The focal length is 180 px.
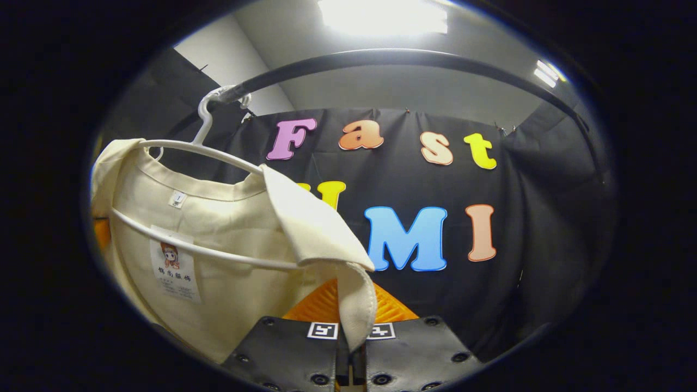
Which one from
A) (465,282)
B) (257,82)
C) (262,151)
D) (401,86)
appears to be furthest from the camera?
(401,86)

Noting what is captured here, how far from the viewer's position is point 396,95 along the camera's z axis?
75.42 inches

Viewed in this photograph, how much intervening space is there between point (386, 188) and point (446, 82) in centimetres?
203.4

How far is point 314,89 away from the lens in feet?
6.505

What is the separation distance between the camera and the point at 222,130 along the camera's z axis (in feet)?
2.679

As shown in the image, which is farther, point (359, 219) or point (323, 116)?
point (323, 116)

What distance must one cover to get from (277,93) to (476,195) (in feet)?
8.960

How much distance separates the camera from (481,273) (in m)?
0.520

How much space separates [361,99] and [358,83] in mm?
327

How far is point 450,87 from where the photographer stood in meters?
1.485

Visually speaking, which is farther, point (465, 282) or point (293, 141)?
point (293, 141)

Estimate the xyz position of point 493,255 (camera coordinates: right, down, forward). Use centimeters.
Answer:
(63.1, 27.8, 53.7)

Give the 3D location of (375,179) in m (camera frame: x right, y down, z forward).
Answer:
(0.112, -0.102, 0.745)

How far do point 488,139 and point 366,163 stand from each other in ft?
2.652

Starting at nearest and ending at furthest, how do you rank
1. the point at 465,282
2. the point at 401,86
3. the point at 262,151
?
the point at 465,282 → the point at 262,151 → the point at 401,86

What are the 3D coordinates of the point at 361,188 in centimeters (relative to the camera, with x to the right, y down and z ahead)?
(5.0, -5.8, 73.9)

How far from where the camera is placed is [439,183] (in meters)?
0.694

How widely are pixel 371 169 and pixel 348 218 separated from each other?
10.71 inches

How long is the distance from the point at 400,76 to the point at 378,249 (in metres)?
2.222

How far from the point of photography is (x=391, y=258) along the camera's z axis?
2.005 ft

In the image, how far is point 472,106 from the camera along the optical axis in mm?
1625

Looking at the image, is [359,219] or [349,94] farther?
[349,94]

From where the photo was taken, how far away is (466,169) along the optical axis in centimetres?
70.1
